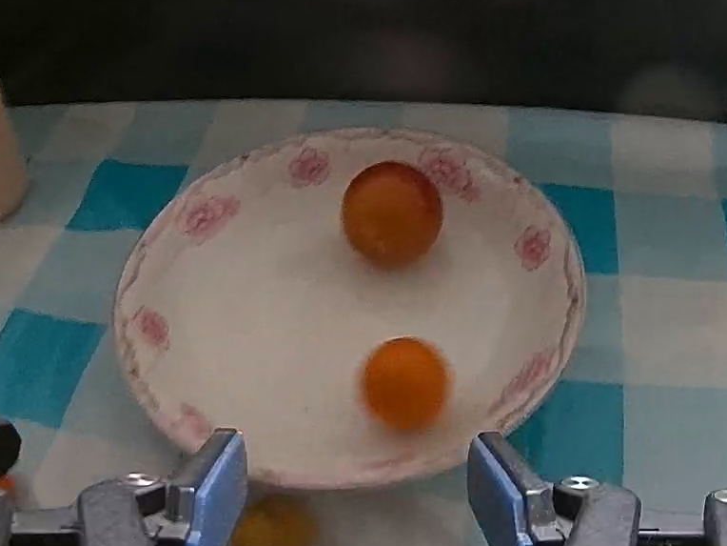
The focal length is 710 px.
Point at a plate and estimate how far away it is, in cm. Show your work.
Position in the image: (549, 231)
Edge pixels: (110, 310), (585, 310)
Size in pixels = 585 - 110 = 475 px
Physical size ≈ 17.9 cm
Distance from the camera = focal length × physical size / size in pixels = 710 × 17.9 / 475 = 26.8 cm
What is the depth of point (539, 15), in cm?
32.3
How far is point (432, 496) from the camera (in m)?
0.240
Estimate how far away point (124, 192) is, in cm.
36.8
